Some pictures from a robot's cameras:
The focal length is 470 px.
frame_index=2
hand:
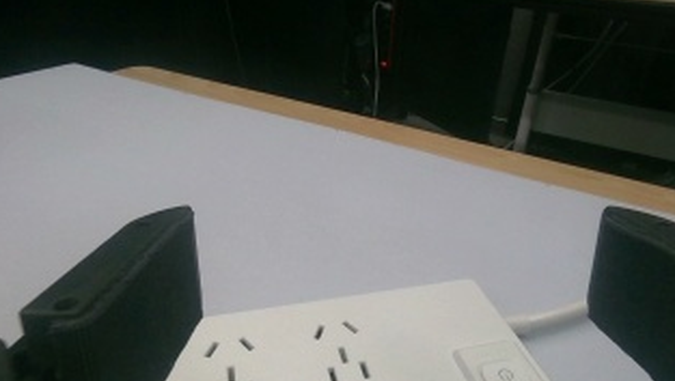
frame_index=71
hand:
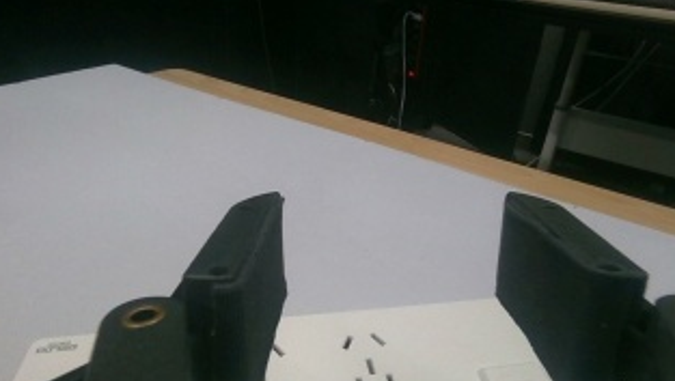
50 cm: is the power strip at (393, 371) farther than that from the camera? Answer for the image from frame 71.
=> No.
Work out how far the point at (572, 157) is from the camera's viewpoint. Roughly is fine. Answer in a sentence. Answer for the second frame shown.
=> The picture puts the point at (572, 157) at a depth of 186 cm.
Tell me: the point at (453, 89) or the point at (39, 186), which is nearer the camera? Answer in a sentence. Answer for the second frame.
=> Of the point at (39, 186) and the point at (453, 89), the one nearer the lens is the point at (39, 186).
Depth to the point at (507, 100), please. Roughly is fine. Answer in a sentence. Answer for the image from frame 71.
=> The distance between the lens and the point at (507, 100) is 199 cm.
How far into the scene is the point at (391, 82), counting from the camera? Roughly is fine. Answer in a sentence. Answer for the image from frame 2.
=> The range from the camera to the point at (391, 82) is 221 cm.
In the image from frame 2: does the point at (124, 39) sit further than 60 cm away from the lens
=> Yes.
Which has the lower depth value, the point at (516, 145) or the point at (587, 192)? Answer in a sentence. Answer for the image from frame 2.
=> Out of the point at (516, 145) and the point at (587, 192), closest to the camera is the point at (587, 192).
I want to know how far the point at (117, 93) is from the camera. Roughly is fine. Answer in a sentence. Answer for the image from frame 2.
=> The point at (117, 93) lies at roughly 53 cm from the camera.
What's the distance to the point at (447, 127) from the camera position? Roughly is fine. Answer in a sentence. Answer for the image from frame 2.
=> From the lens, the point at (447, 127) is about 218 cm away.
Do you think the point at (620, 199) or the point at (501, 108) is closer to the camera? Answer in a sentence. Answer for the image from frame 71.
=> Between the point at (501, 108) and the point at (620, 199), the nearer to the camera turns out to be the point at (620, 199).
